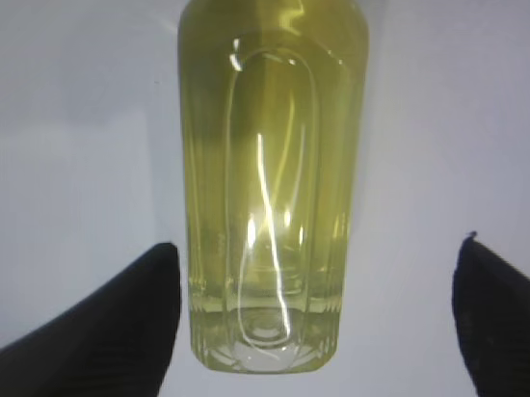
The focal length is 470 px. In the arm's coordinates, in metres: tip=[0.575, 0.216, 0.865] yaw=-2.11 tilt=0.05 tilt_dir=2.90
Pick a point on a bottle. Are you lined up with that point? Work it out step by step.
Bottle: at (273, 45)
Going straight down, the gripper lands at: (314, 194)
Offset right in the picture ≈ -0.012 m
Offset up in the picture ≈ 0.050 m
Picture right, in the arm's axes = (cos(yaw), sin(yaw)) = (cos(-2.11), sin(-2.11)) = (-0.513, -0.858)
Picture up, in the arm's axes = (-sin(yaw), cos(yaw)) = (0.858, -0.513)
Move = offset right × picture right + offset up × picture up = -0.012 × (-0.513, -0.858) + 0.050 × (0.858, -0.513) = (0.049, -0.015) m
New position = tip + move = (0.575, 0.216) + (0.049, -0.015) = (0.624, 0.201) m
Length of the move = √(0.049² + (-0.015)²) = 0.051 m
Lined up (within 0.02 m)? 0.051 ≥ 0.02, so no
